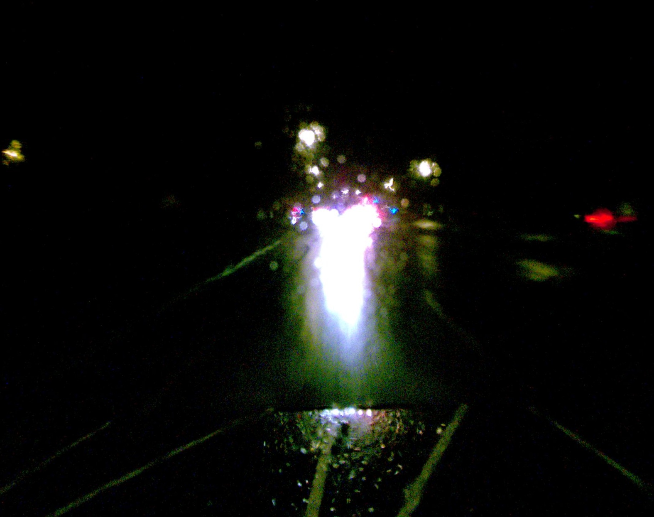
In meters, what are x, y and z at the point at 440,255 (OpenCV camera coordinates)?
(4.08, -0.11, 13.41)

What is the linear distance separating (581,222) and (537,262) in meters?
9.47

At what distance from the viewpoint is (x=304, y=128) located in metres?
19.0

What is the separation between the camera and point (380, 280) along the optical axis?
936 cm

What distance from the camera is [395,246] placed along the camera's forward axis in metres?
17.9

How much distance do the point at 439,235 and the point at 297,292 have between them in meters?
14.8

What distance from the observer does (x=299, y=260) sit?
13.7m

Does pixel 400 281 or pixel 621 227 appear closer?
pixel 400 281

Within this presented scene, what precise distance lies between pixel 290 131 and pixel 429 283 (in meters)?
13.0

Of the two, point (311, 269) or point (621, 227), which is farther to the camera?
point (621, 227)

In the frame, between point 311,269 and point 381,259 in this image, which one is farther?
point 381,259

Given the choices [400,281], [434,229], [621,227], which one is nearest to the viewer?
[400,281]

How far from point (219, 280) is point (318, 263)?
3.92 metres

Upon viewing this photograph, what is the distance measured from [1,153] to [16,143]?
79 centimetres

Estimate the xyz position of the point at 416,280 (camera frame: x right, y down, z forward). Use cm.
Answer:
(218, 52, 912)

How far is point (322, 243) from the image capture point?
19.9 metres

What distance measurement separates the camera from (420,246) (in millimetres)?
16818

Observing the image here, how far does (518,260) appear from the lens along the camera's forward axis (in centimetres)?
1160

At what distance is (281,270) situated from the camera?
11334 mm

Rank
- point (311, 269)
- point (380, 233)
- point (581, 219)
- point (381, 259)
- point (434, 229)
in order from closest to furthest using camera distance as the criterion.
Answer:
point (311, 269), point (381, 259), point (581, 219), point (434, 229), point (380, 233)

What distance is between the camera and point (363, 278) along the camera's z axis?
952 centimetres

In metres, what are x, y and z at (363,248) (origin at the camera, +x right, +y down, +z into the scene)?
(1.71, -0.47, 17.07)

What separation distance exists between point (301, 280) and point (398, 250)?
7.17 m
